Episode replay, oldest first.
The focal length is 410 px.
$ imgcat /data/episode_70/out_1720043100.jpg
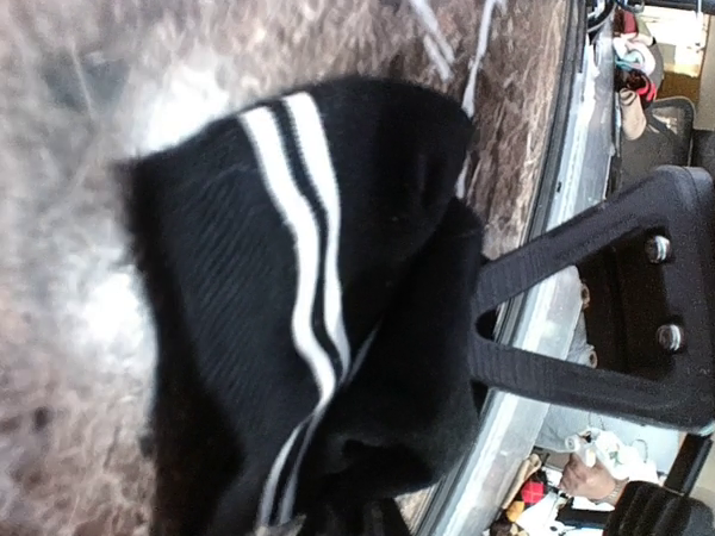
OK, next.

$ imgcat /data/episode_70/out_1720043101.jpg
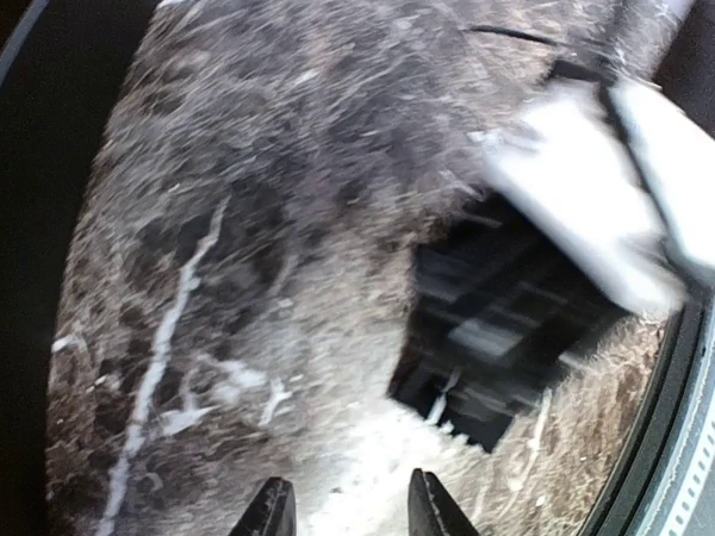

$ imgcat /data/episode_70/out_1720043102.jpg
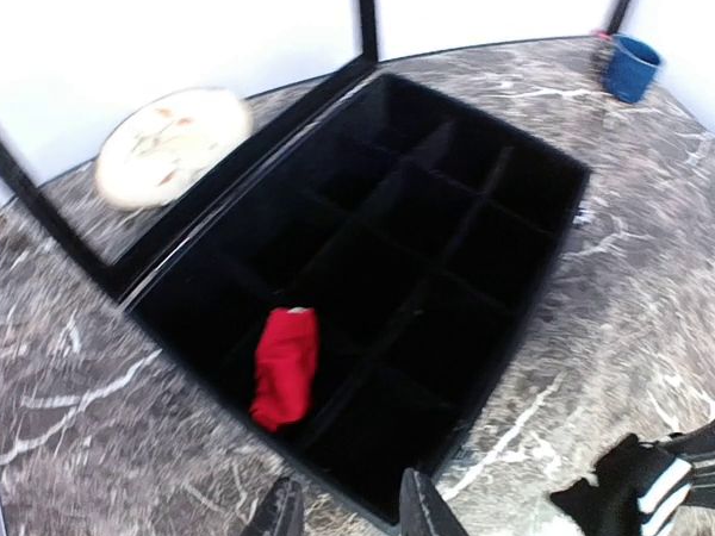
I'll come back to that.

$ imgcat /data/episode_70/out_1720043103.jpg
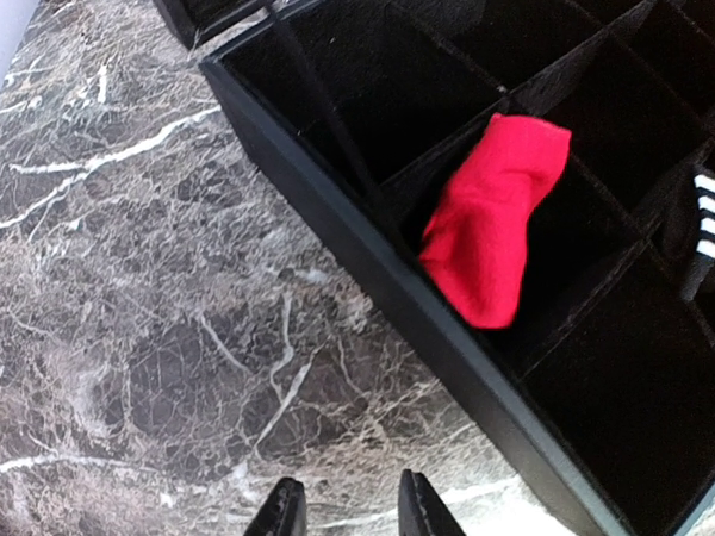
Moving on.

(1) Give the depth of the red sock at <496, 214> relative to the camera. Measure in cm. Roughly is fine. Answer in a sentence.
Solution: The camera sees the red sock at <496, 214> at a depth of 14 centimeters.
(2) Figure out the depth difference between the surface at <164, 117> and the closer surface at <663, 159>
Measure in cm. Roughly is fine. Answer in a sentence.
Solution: The front-to-back separation from the surface at <663, 159> back to the surface at <164, 117> is 4 centimeters.
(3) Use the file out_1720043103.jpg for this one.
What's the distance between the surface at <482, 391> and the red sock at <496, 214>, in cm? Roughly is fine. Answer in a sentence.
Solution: The surface at <482, 391> and the red sock at <496, 214> are 6 centimeters apart.
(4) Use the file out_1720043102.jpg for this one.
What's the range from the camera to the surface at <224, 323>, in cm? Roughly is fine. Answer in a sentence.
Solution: The surface at <224, 323> lies at roughly 31 centimeters from the camera.
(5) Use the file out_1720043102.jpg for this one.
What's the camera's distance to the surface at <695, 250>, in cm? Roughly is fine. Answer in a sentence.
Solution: The surface at <695, 250> sits 38 centimeters from the camera.
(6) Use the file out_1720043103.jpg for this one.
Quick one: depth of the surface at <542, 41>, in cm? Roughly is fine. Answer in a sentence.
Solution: The z-distance from the camera to the surface at <542, 41> is 19 centimeters.
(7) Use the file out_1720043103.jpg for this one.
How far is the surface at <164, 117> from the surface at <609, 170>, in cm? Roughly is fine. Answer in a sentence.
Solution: Taking depth into account, the surface at <164, 117> and the surface at <609, 170> are 26 centimeters apart.
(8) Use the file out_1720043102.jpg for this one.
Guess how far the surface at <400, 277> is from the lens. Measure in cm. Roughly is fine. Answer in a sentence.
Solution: The surface at <400, 277> appears at a camera distance of 32 centimeters.
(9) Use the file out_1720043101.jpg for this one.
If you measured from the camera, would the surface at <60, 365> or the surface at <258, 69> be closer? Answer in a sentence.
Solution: Out of the surface at <60, 365> and the surface at <258, 69>, closest to the camera is the surface at <60, 365>.
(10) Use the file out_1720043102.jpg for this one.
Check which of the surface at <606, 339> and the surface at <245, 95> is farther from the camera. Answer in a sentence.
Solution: Of the surface at <606, 339> and the surface at <245, 95>, the more remote from the camera is the surface at <245, 95>.
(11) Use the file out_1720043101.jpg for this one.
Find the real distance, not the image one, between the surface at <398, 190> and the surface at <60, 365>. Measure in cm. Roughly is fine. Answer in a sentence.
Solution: Measured in 3D, the distance from the surface at <398, 190> to the surface at <60, 365> is 16 centimeters.
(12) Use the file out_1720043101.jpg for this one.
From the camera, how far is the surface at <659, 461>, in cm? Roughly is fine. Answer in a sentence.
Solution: The surface at <659, 461> is at a depth of 19 centimeters.
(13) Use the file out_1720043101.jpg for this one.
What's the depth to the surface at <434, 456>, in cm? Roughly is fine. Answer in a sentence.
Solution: The range from the camera to the surface at <434, 456> is 16 centimeters.
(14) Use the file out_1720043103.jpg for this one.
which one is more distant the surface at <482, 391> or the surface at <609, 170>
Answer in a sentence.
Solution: Of the surface at <482, 391> and the surface at <609, 170>, the camera is farther from the surface at <609, 170>.
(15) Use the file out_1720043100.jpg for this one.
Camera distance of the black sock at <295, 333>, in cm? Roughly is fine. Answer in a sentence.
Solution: The depth at the black sock at <295, 333> is 7 centimeters.
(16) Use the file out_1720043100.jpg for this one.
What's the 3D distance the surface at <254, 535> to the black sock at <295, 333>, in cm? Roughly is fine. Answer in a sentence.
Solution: Measured point to point, the surface at <254, 535> and the black sock at <295, 333> are 5 centimeters apart.
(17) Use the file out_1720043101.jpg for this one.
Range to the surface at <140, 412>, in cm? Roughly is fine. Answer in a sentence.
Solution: From the lens, the surface at <140, 412> is about 13 centimeters away.
